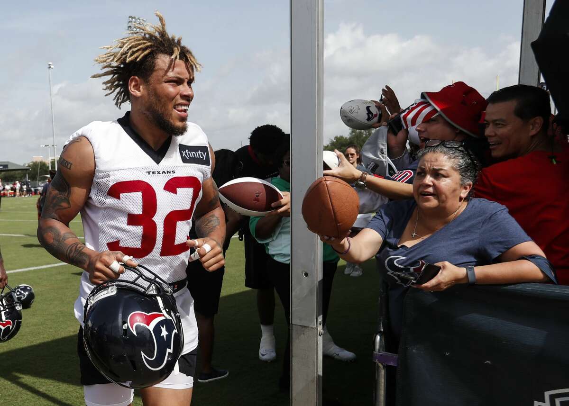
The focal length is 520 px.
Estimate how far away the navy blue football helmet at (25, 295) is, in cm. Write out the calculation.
Edge pixels: (24, 284), (24, 309)
Physical span ≈ 23.8 cm
Span in the image = 309 - 284 = 25 px
Depth = focal length * physical span / span in the image = 520 * 23.8 / 25 = 495.0 cm
